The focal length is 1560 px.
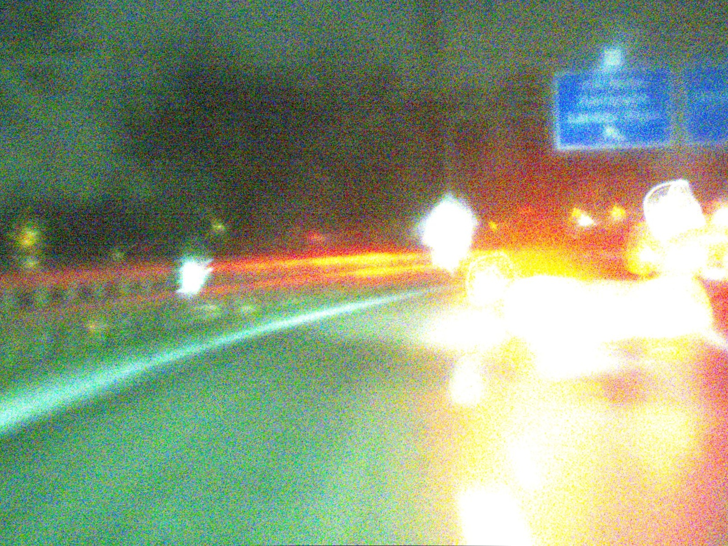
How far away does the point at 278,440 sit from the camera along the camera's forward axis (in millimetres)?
12140

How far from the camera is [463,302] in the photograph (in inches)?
2448

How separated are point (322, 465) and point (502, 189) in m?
51.6

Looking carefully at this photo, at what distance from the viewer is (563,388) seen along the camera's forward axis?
579 inches

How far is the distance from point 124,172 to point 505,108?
25.0 metres

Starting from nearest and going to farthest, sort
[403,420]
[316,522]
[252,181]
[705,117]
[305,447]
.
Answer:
[316,522]
[305,447]
[403,420]
[252,181]
[705,117]

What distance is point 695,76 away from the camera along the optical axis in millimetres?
59700

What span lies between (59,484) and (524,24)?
5255cm

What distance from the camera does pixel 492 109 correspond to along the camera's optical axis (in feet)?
202

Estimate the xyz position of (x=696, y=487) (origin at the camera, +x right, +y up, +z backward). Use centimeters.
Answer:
(214, -137, -1003)

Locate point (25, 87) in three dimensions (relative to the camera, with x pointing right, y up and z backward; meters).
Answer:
(-5.64, 3.08, -25.93)

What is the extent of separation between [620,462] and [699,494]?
4.10ft

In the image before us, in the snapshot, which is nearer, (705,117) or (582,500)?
(582,500)

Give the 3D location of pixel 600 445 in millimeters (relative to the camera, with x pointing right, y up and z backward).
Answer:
(1784, -1297, -11779)

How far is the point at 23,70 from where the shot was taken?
83.2 feet

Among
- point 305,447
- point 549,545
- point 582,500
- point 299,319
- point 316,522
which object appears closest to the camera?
point 549,545

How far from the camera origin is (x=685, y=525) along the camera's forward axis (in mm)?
8653

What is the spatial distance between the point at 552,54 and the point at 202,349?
135 feet

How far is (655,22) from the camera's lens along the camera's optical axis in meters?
59.9

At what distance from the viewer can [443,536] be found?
27.3 ft

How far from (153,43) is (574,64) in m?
24.8

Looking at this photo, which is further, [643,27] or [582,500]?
[643,27]
